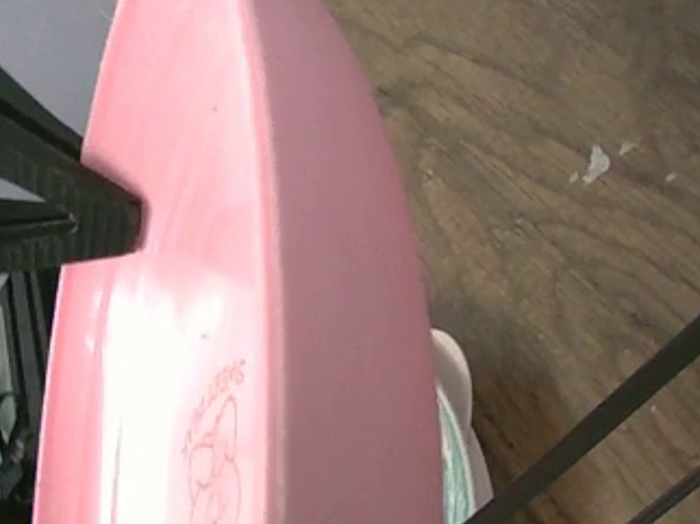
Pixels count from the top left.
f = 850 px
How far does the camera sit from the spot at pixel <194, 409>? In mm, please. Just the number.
173
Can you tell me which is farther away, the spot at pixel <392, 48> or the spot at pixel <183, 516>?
spot at pixel <392, 48>
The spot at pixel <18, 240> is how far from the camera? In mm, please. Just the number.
212
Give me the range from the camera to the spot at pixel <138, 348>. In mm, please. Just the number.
217
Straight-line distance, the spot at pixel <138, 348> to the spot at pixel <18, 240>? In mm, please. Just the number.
41
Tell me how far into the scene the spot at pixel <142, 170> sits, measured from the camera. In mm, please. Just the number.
206
